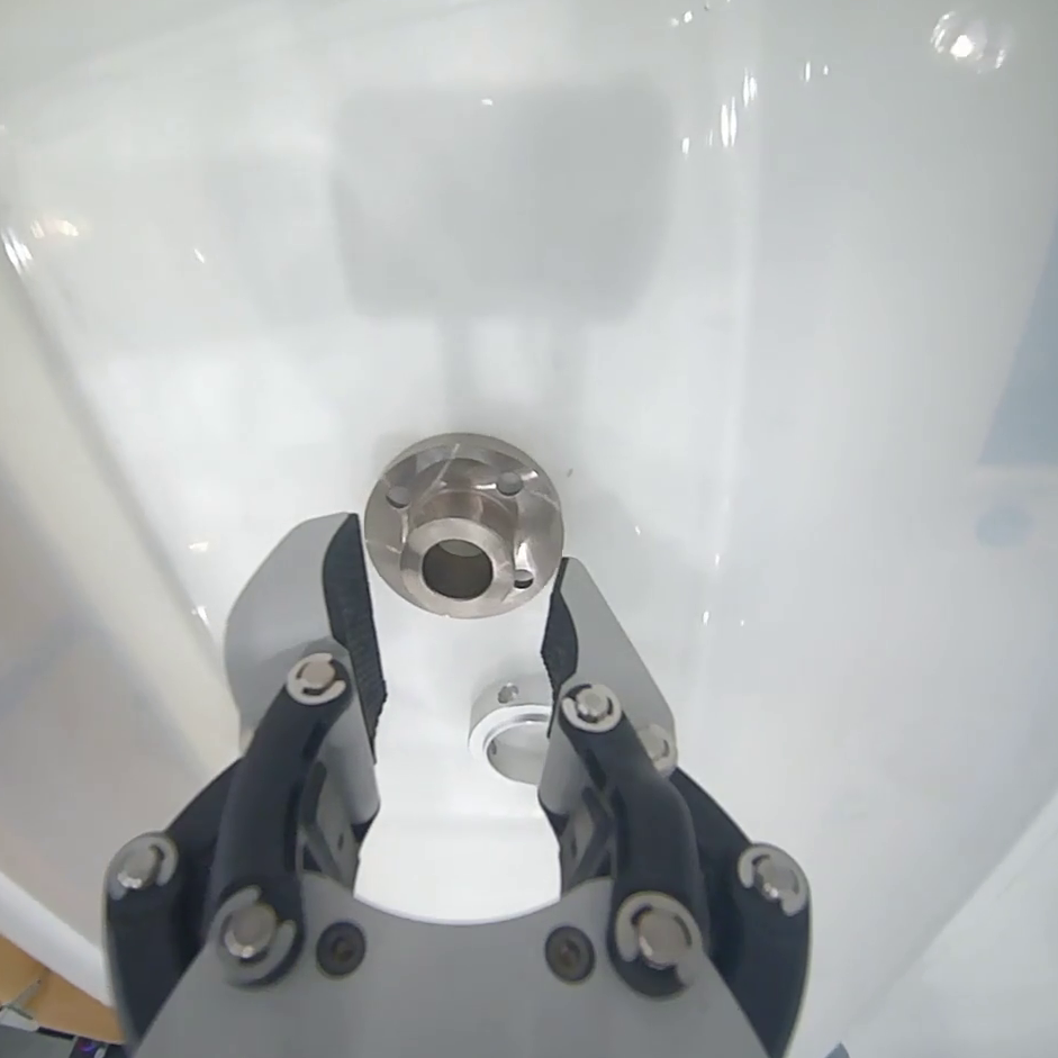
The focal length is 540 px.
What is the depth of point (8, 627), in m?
0.167
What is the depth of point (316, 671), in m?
0.086
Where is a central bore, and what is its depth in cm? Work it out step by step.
Position in the image: (458, 570)
Edges: (422, 569), (493, 569)
Size in pixels = 493 - 422 = 71 px
Physical size: about 1.8 cm
Distance = focal length * physical size / size in pixels = 540 * 1.8 / 71 = 13.7 cm
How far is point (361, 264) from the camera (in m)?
0.123
